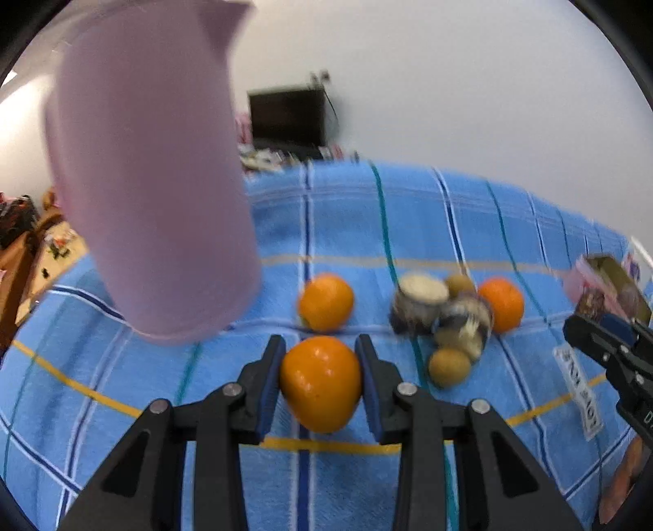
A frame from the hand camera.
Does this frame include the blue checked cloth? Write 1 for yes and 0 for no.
1
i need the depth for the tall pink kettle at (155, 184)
Approx. 100mm
